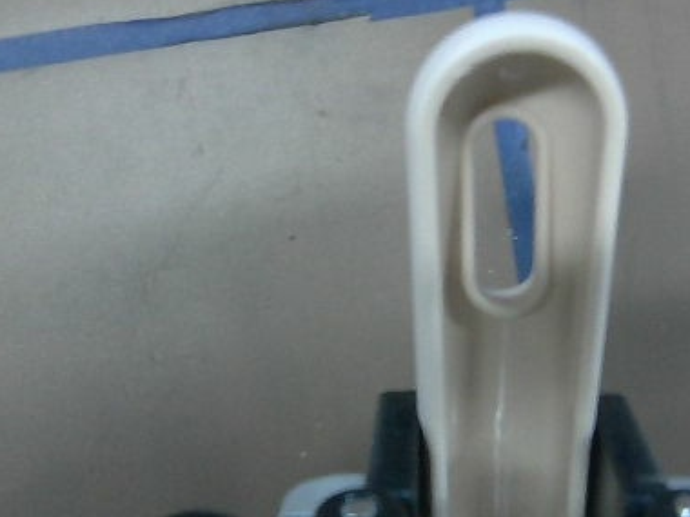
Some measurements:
Distance of point (137,153) from the lens? Answer: 0.281 m.
Distance of point (463,216) from the lens? Answer: 0.147 m.
Distance of point (287,42) from the lens? Answer: 0.274 m.
Distance of point (305,198) from the lens? Answer: 0.275 m.
